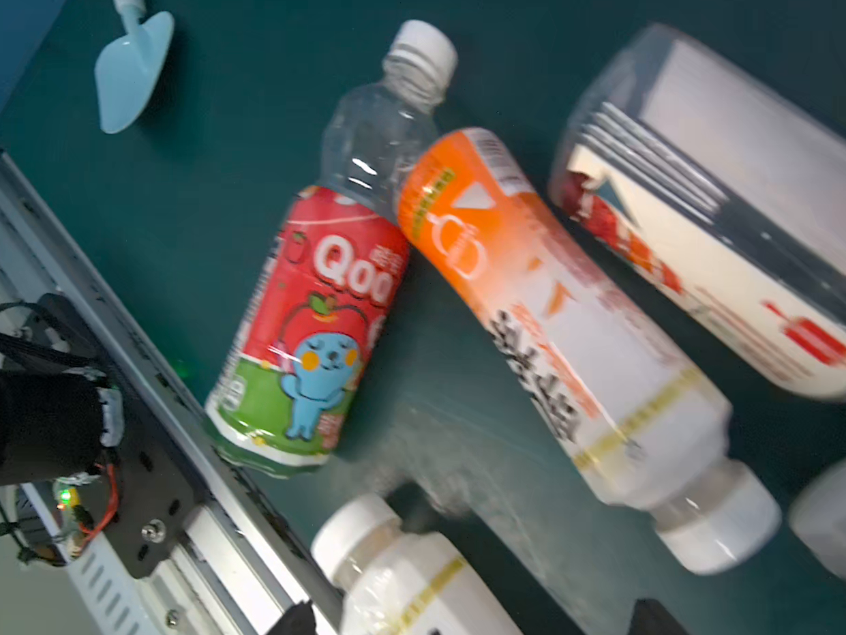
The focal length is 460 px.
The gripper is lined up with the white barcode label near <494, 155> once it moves 15 mm right and 76 mm up.
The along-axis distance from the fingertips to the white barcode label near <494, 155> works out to 147 mm.
